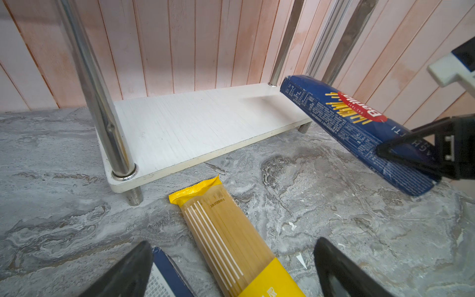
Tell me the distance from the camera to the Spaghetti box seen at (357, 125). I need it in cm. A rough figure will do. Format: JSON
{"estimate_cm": 26}
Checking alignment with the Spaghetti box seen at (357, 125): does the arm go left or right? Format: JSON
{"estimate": "right"}
